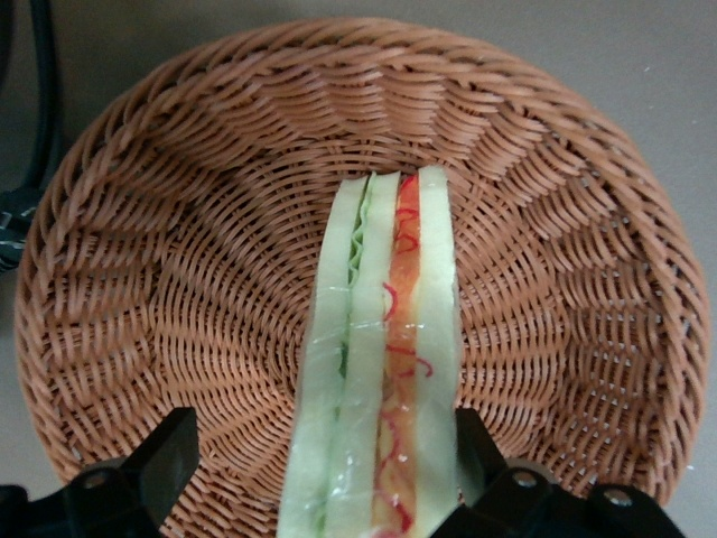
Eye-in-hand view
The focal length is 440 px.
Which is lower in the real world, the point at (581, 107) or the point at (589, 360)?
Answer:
The point at (589, 360).
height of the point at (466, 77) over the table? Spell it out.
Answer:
Six centimetres.
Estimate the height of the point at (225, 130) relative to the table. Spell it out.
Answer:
Three centimetres.
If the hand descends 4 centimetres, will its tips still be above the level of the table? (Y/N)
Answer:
Y.
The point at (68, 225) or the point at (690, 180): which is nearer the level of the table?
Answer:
The point at (690, 180).
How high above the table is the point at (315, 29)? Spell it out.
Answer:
Six centimetres.
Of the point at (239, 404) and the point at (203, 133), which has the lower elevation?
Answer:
The point at (239, 404).
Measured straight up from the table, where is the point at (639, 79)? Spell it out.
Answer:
Zero centimetres.
